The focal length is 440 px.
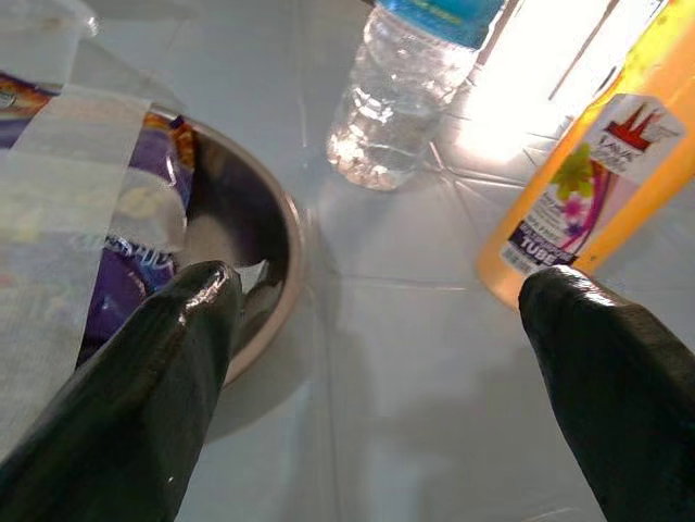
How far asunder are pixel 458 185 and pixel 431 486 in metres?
0.24

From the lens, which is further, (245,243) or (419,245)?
(419,245)

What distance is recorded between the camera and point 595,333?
0.07 metres

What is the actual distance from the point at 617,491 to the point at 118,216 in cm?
15.5

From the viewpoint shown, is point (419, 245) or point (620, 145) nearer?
point (620, 145)

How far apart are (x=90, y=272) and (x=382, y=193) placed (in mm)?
199

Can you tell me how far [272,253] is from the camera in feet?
0.60

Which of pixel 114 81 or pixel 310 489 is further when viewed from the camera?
pixel 114 81

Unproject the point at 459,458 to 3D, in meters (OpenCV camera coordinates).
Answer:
(0.045, 0.080, 0.174)

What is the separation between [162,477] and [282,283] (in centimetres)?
10.1

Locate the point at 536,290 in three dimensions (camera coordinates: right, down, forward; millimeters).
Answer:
(40, 7, 92)

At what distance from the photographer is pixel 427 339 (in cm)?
21.4

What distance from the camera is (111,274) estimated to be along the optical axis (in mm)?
137

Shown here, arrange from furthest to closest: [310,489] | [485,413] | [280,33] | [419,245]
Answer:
[280,33]
[419,245]
[485,413]
[310,489]

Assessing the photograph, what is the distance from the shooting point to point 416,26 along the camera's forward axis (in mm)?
231

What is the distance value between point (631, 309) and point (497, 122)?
1.466ft

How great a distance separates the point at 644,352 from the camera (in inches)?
2.49

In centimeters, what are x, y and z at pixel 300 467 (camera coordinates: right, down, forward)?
(-1.6, 7.2, 15.0)

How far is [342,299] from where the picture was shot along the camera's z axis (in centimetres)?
21.4

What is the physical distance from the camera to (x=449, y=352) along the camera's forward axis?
0.21 meters

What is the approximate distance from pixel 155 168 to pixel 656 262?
0.38 meters

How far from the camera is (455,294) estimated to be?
0.808 ft

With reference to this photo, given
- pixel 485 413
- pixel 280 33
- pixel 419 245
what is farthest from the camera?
pixel 280 33
